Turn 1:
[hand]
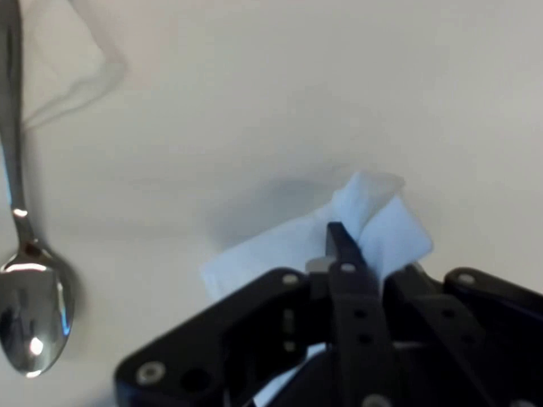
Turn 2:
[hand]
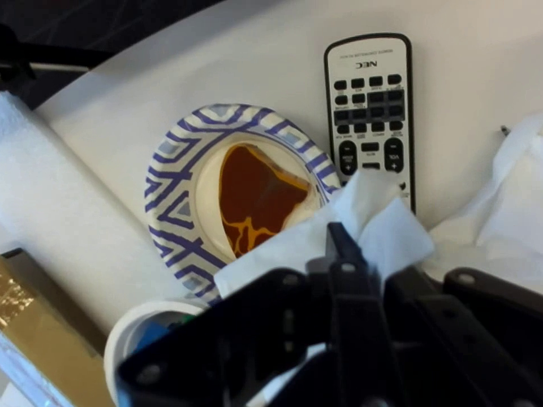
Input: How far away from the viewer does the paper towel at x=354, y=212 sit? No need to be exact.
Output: 6in.
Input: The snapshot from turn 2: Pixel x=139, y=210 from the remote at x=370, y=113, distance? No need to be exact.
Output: 8in.
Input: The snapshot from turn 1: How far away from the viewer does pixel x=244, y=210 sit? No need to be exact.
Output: 8in.
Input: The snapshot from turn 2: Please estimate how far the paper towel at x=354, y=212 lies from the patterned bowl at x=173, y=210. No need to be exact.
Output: 7in.
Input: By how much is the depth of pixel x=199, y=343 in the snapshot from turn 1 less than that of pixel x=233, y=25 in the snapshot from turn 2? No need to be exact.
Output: 7in.
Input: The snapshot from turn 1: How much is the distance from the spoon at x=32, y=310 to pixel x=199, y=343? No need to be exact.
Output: 5in.
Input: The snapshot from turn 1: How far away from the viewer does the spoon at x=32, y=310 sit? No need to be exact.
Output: 7in.
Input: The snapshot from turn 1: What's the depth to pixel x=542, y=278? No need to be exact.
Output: 9in.
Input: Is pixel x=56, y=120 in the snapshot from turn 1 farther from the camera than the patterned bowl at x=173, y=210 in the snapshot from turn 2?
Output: No.
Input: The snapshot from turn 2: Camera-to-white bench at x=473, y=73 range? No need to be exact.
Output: 10in.
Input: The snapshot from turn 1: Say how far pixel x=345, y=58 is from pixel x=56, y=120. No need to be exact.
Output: 5in.
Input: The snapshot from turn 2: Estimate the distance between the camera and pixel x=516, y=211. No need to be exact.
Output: 9in.
